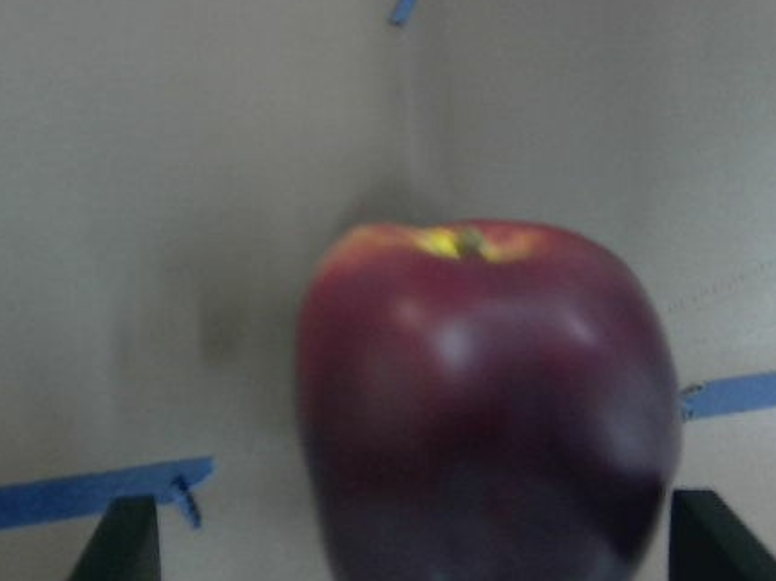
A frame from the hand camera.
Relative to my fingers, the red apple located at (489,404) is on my right.
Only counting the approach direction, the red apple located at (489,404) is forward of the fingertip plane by 1.1cm.
